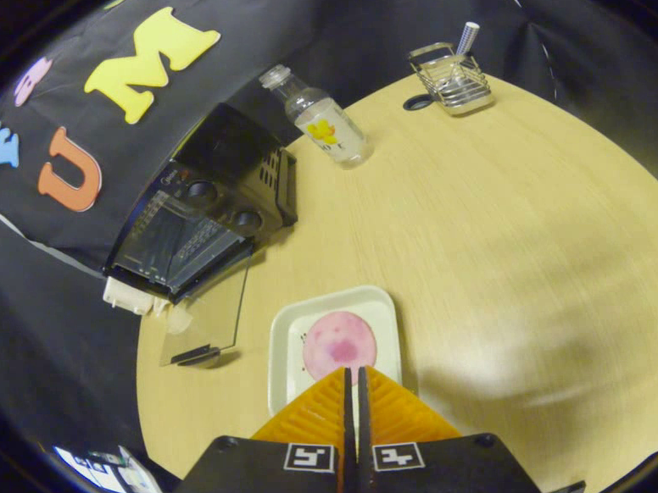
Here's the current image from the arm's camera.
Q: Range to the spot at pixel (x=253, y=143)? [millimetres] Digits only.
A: 415
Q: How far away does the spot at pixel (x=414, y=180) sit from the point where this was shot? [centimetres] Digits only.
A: 28.5
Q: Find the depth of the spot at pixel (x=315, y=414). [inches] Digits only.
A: 3.6
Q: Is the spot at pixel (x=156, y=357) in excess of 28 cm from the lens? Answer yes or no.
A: Yes.
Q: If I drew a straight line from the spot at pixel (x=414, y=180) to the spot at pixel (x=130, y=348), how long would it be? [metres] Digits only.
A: 1.213
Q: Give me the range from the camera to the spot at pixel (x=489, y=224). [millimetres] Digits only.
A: 203
